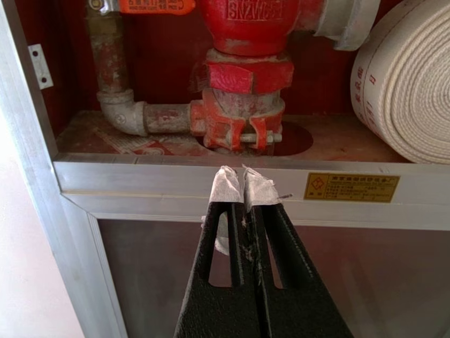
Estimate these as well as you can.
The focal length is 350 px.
Q: Could you check which is nearer to the camera, the dark panel or the orange label plate?
A: the orange label plate
Q: What distance is there between the dark panel and the valve?
A: 14.0in
